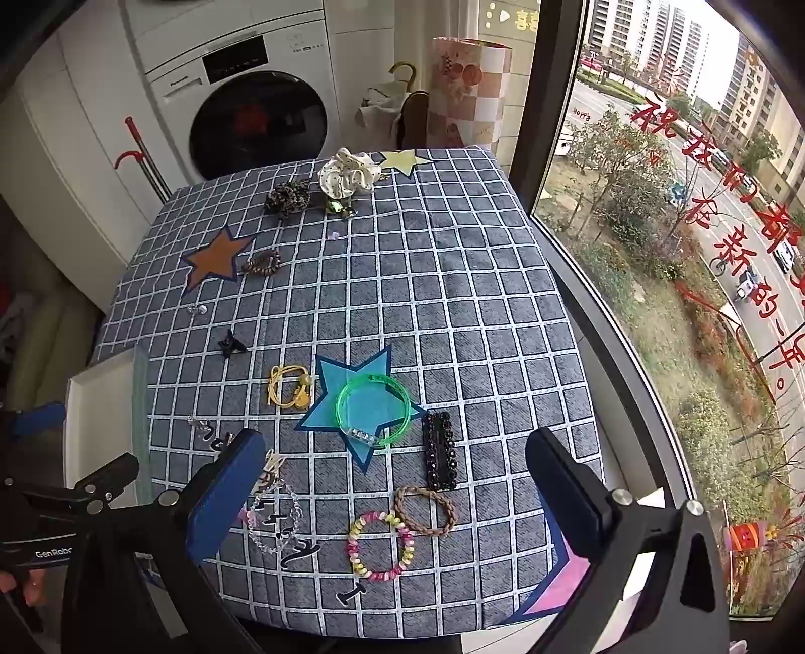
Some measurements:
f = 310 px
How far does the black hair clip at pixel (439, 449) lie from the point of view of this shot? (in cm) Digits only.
29.7
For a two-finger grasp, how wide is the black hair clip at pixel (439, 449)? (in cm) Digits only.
3.2
